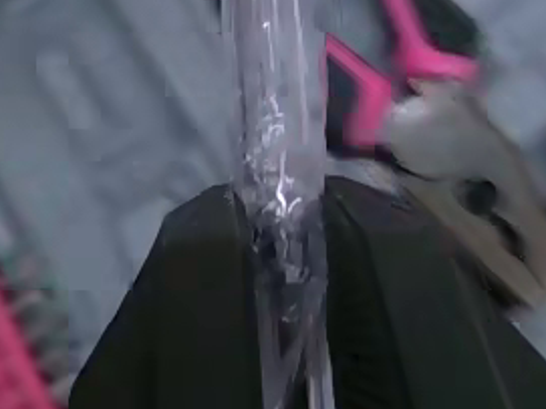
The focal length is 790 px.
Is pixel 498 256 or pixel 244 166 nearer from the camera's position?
pixel 244 166

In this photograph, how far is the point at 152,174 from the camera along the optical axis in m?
0.198

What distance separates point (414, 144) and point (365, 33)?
3.2 cm

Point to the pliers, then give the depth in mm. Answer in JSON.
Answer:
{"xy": [399, 29], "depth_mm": 194}

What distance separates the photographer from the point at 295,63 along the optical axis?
0.097 m

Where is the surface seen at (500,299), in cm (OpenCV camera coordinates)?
(5.2, 2.1, 18.8)

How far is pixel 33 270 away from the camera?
0.193 m

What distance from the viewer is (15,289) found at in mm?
190

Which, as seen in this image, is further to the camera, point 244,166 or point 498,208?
point 498,208

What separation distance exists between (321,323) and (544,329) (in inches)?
4.36

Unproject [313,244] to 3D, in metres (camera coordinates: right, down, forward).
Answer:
(0.005, 0.005, 0.095)

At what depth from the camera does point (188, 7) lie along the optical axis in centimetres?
20.4

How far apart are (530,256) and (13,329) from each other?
122 mm

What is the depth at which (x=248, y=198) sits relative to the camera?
0.095 meters

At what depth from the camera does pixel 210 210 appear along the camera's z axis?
8.6 centimetres

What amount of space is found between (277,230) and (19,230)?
121mm

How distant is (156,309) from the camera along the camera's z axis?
7.0cm

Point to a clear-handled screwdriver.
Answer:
(262, 51)
